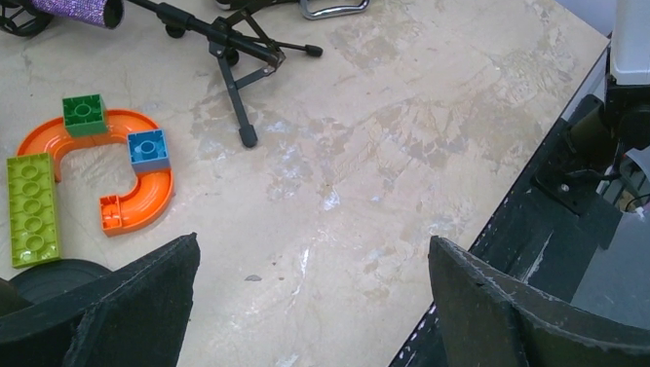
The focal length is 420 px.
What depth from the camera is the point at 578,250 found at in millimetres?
458

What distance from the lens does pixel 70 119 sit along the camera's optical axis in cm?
38.6

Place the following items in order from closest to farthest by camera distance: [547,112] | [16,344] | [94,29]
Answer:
1. [16,344]
2. [94,29]
3. [547,112]

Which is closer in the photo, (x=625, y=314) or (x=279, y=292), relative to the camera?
(x=279, y=292)

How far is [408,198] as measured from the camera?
0.454 m

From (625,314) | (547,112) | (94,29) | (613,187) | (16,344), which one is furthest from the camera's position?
(547,112)

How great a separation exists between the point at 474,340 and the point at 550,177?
0.455 meters

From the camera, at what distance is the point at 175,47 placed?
0.480 metres

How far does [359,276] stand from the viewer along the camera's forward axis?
1.325 ft

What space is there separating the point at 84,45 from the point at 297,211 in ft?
0.978

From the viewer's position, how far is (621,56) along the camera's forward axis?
0.390 metres

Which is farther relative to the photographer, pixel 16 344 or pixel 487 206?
pixel 487 206

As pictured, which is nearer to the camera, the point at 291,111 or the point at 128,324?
the point at 128,324

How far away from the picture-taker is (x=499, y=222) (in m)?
0.461

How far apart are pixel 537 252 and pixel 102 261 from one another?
16.92 inches

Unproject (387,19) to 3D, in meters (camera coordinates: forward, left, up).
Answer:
(0.575, -0.087, 0.228)

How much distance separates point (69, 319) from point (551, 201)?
20.15 inches

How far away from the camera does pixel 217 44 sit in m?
0.446

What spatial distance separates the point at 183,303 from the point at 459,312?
0.083 metres

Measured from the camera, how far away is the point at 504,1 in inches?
25.70

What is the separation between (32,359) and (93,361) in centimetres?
1.8

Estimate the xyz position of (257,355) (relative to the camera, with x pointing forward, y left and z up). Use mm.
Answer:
(356, 56, -145)

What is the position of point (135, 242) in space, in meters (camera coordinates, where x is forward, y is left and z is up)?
(0.376, 0.168, -0.053)
